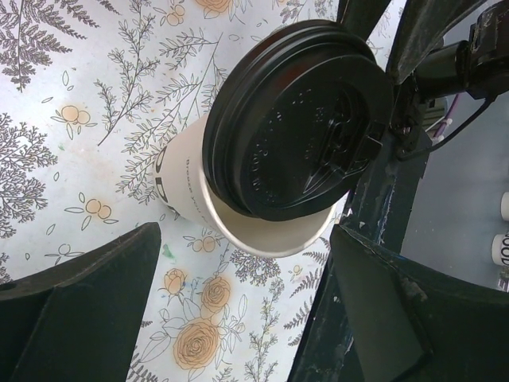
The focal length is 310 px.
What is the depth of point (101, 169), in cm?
20.8
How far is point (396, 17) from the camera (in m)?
0.408
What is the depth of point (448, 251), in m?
0.504
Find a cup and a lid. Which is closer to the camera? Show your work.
Cup: pixel (183, 186), depth ≈ 15.3 cm
Lid: pixel (299, 117), depth ≈ 11.3 cm
Comparison: 11.3 < 15.3
Closer to the camera: lid
